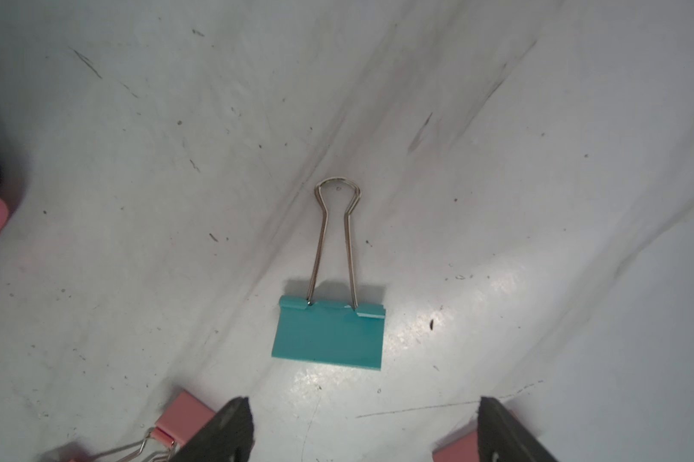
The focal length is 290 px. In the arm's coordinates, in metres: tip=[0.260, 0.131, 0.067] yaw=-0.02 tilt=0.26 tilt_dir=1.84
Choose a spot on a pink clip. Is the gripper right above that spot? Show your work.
Pink clip: pixel (456, 459)
Spot straight below the gripper: (372, 351)
Gap right in the picture ~ 0.044 m
Gap up in the picture ~ -0.059 m
Picture right, in the arm's axes = (cos(yaw), sin(yaw)) = (cos(-0.02), sin(-0.02)) = (1.000, -0.020)
Picture up, in the arm's axes = (-sin(yaw), cos(yaw)) = (0.020, 1.000)
Move = gap right * picture right + gap up * picture up = 0.044 * (1.000, -0.020) + (-0.059) * (0.020, 1.000) = (0.043, -0.060) m
New position = tip + move = (0.260, 0.131) + (0.043, -0.060) = (0.303, 0.071) m
Length of the move = sqrt(0.043**2 + (-0.060)**2) = 0.074 m
Lined up (within 0.02 m)? 0.074 >= 0.02, so no
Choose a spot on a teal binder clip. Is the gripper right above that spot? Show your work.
Teal binder clip: pixel (330, 332)
Spot straight below the gripper: (372, 351)
Gap right in the picture ~ -0.020 m
Gap up in the picture ~ 0.007 m
Picture right, in the arm's axes = (cos(yaw), sin(yaw)) = (cos(-0.02), sin(-0.02)) = (1.000, -0.020)
Picture up, in the arm's axes = (-sin(yaw), cos(yaw)) = (0.020, 1.000)
Move = gap right * picture right + gap up * picture up = -0.020 * (1.000, -0.020) + 0.007 * (0.020, 1.000) = (-0.020, 0.007) m
New position = tip + move = (0.260, 0.131) + (-0.020, 0.007) = (0.240, 0.138) m
Length of the move = sqrt((-0.020)**2 + 0.007**2) = 0.021 m
Lined up (within 0.02 m)? 0.021 >= 0.02, so no
